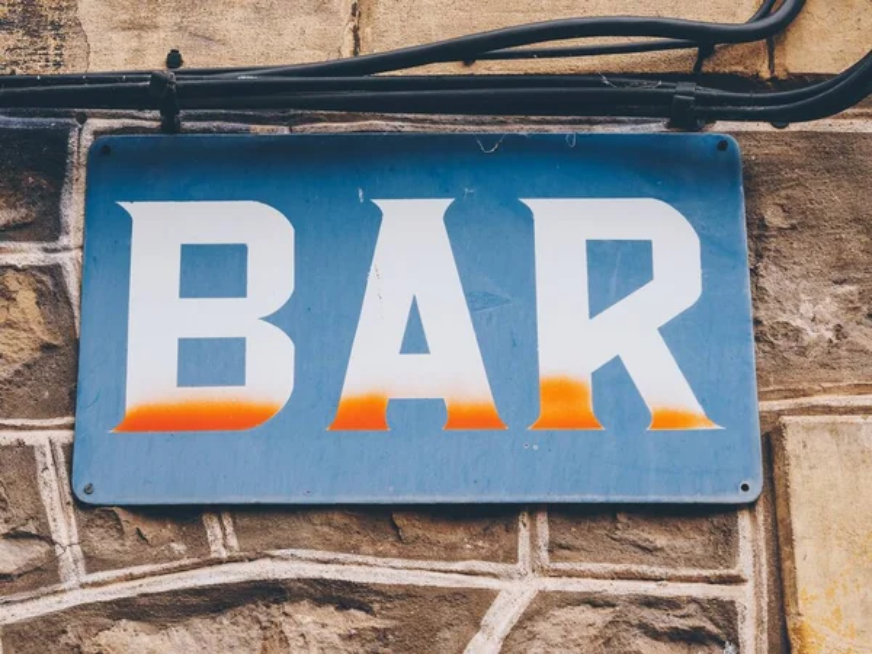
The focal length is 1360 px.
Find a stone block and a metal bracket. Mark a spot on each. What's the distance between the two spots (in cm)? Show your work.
Stone block: at (384, 531), depth ≈ 121.5 cm
Metal bracket: at (166, 101), depth ≈ 122.9 cm
Offset in the image plane ≈ 43.3 cm
Depth offset = 122.9 - 121.5 = 1.4 cm
Total distance = √(offset in the image plane² + depth offset²) = √(43.3² + 1.4²) = 43.3 cm
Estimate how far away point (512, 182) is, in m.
1.27
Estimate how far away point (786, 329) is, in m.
1.26
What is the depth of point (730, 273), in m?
1.25
